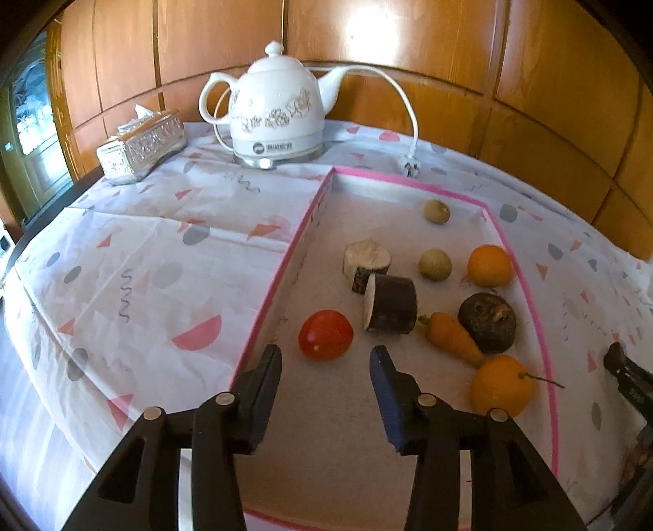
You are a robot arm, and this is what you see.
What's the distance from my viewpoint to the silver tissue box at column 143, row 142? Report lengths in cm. I'd estimate 31.2 cm.
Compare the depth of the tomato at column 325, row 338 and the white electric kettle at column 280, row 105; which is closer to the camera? The tomato is closer.
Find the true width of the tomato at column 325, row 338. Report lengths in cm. That'd be about 3.1 cm.
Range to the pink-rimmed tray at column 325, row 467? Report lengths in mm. 103 mm, roughly.
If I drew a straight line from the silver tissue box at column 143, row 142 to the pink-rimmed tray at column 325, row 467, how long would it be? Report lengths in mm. roughly 523 mm
